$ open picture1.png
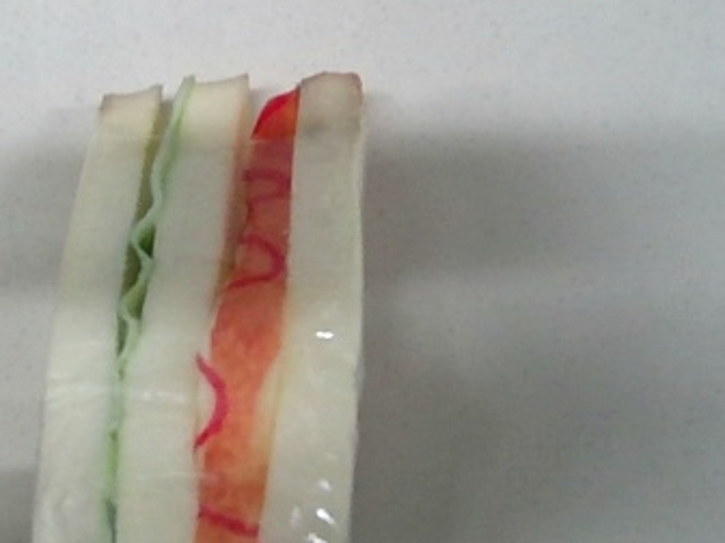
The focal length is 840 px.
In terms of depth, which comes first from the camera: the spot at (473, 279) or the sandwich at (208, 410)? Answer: The sandwich at (208, 410)
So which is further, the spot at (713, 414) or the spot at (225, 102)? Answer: The spot at (713, 414)
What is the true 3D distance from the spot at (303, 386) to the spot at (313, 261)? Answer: ~2.2 cm
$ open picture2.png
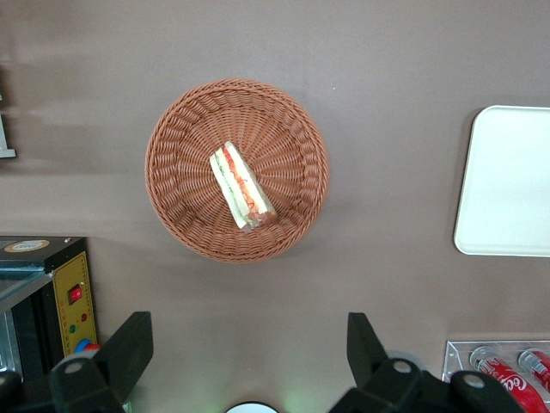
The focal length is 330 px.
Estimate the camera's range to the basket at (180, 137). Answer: ~55.4 cm
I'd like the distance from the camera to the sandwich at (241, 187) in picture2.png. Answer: ~49.5 cm
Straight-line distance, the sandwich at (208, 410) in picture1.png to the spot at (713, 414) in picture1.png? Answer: ~13.4 cm
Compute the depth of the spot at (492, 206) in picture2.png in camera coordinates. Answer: ~59.9 cm
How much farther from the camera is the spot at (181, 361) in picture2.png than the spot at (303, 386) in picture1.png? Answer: 54.0 cm
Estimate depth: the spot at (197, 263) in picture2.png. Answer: ~62.2 cm
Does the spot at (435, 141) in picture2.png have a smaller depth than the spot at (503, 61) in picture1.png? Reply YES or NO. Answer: NO
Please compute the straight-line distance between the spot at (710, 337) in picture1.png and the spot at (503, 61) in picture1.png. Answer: ~8.1 cm
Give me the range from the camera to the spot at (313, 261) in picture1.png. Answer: ~14.0 cm
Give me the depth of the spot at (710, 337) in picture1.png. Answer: ~20.3 cm
